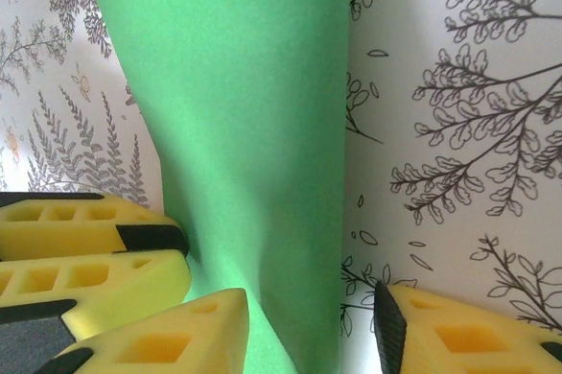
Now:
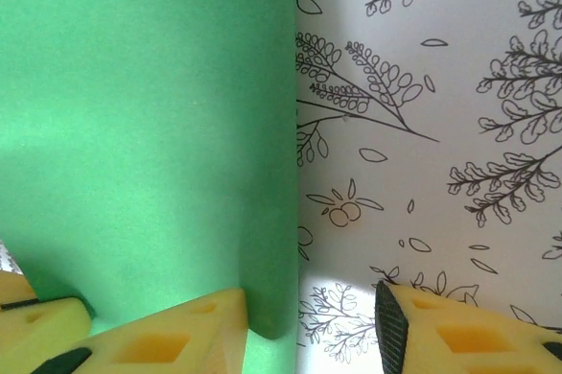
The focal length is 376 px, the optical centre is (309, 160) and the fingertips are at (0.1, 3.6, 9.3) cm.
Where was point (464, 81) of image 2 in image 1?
[402, 89]
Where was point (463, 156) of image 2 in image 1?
[402, 158]
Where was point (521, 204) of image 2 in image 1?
[451, 206]
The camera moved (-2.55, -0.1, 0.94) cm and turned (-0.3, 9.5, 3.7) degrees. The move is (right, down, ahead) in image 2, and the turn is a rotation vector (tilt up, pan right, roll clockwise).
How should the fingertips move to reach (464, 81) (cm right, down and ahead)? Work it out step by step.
Same point in image 1: (402, 89)
Lens distortion: small
With the camera's turn undone = (402, 89) rotated by (0.3, -9.5, -3.7) degrees = (333, 85)
Disparity in x = 333 - 464 = -131 px
Pixels from centre = 333 - 309 = 24 px
Depth = (focal length * move right - pixels from centre * move ahead) / disparity = (376 * (-2.55) - 24 * 0.94) / (-131) = (-958.8 - 22.56) / (-131) = -981.36 / (-131) = 7.5 cm
Right of the camera = (x - centre x) * depth / focal length = (464 - 309) * 7.5 / 376 = 3.1 cm
Down from the camera = (y - centre y) * depth / focal length = (81 - 160) * 7.5 / 376 = -1.6 cm
From the fingertips = (right, down, depth) - fingertips = (3.1, -1.6, 7.5) - (0.1, 3.6, 9.3) = (3.0, -5.2, -1.8) cm
Would the fingertips close on that exact spot? no
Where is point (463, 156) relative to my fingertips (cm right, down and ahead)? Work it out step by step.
Same point in image 1: (402, 158)
Lens distortion: small
With the camera's turn undone = (402, 158) rotated by (0.3, -9.5, -3.7) degrees = (338, 152)
Disparity in x = 338 - 463 = -125 px
Pixels from centre = 338 - 309 = 29 px
Depth = (focal length * move right - pixels from centre * move ahead) / disparity = (376 * (-2.55) - 29 * 0.94) / (-125) = (-958.8 - 27.26) / (-125) = -986.06 / (-125) = 7.9 cm
Right of the camera = (x - centre x) * depth / focal length = (463 - 309) * 7.9 / 376 = 3.2 cm
Down from the camera = (y - centre y) * depth / focal length = (156 - 160) * 7.9 / 376 = -0.1 cm
From the fingertips = (right, down, depth) - fingertips = (3.2, -0.1, 7.9) - (0.1, 3.6, 9.3) = (3.1, -3.7, -1.4) cm
Would the fingertips close on that exact spot? no
